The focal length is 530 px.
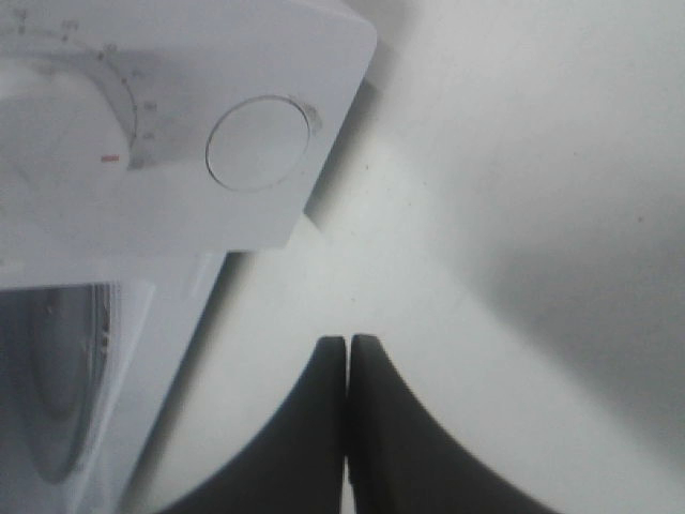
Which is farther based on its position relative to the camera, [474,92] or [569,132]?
[474,92]

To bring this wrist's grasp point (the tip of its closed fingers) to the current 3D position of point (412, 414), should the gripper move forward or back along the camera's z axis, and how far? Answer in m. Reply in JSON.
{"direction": "back", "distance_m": 0.035}

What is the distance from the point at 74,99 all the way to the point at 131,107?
22 millimetres

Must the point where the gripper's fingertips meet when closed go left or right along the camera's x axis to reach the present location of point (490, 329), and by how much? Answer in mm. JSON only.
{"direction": "right", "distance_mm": 43}

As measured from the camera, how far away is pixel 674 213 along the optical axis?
4.72 inches

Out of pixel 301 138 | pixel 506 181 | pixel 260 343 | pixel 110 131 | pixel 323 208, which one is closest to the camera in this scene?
pixel 110 131

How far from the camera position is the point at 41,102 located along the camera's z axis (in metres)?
0.115

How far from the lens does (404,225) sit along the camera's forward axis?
0.185 m

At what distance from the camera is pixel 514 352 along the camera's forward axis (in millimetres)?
151

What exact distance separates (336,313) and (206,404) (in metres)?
0.125

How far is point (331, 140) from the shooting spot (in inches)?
7.38

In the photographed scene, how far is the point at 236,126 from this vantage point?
0.163 metres

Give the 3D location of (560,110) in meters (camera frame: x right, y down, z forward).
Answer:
(0.057, -0.033, 0.141)

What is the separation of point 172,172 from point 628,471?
144mm

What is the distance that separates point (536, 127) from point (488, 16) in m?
0.039

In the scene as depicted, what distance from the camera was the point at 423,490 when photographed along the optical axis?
64 millimetres

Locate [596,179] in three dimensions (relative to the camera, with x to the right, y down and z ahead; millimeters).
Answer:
(63, -14, 133)

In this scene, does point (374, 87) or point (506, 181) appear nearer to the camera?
point (506, 181)

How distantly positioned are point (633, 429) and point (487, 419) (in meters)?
0.041

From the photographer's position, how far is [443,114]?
0.562ft

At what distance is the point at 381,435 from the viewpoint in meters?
0.079

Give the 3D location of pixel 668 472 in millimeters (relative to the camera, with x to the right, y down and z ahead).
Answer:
(73, 53, 120)

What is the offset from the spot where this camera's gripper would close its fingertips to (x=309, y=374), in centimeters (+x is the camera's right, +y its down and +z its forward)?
(-0.6, -0.6, -2.3)

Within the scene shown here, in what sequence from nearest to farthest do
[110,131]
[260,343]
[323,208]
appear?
[110,131], [323,208], [260,343]

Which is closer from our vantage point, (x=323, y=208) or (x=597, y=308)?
(x=597, y=308)

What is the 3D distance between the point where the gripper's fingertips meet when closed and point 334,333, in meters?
0.092

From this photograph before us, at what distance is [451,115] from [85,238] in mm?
118
